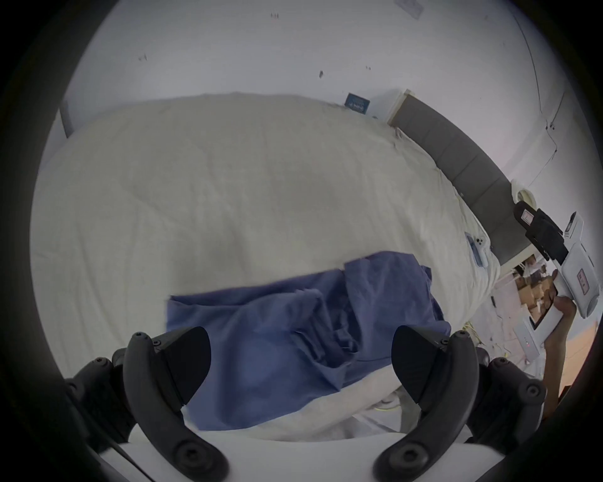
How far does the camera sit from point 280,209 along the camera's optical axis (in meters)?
0.308

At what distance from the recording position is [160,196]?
0.246 metres

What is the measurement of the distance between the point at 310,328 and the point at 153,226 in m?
0.281

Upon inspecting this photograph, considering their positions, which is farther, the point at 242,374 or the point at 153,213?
the point at 153,213

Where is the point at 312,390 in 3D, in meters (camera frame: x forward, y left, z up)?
(0.169, -0.013, -0.183)

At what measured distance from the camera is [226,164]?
1.071 ft

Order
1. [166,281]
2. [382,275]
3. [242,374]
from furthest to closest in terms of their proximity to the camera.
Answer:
[382,275] → [166,281] → [242,374]

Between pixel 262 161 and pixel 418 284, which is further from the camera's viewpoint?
pixel 262 161

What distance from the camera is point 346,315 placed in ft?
0.762

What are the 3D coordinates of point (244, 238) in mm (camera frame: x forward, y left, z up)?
(260, 87, 4)

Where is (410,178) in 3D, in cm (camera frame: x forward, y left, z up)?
(56.1, -40.5, 23.7)

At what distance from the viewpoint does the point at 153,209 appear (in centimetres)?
23.1

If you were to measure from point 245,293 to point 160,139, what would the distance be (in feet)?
1.502

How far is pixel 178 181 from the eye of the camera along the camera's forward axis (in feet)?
0.894

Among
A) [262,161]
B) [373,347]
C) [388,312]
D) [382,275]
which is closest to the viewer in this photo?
[373,347]

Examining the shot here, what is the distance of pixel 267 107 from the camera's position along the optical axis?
1.877ft

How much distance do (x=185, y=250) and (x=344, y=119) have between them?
2.839 feet

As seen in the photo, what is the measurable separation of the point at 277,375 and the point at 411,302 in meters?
0.235

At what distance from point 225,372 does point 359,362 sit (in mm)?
174

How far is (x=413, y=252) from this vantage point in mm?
368

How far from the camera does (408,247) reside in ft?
1.215

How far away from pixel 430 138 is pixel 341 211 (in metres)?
0.925

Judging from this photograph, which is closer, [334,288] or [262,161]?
[334,288]
